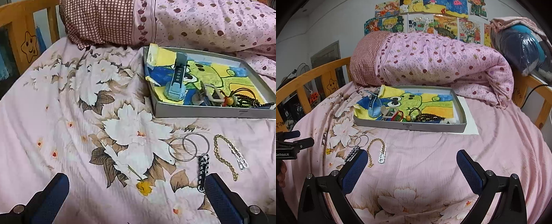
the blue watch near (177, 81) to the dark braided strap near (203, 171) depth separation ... 9.5cm
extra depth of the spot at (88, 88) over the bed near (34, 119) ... 8.4cm
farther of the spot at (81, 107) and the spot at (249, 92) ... the spot at (249, 92)
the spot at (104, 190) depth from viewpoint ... 17.2cm
